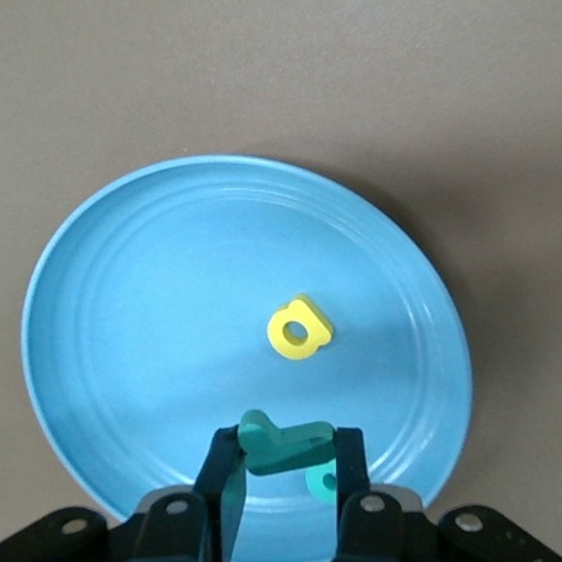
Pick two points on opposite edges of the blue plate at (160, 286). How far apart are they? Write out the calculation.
Physical span ≈ 19.0 cm
Opposite edges: (22, 344), (460, 323)
Apparent span = √((460 − 22)² + (344 − 323)²) = 439 px
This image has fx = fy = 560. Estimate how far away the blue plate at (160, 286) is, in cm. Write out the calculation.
Depth = focal length × physical span / apparent span = 560 × 19.0 / 439 = 24.2 cm
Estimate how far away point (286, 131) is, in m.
0.234
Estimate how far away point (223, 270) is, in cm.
25.0
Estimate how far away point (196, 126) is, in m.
0.238
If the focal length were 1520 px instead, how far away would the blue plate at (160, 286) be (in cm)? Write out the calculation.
Depth = focal length × physical span / apparent span = 1520 × 19.0 / 439 = 65.8 cm
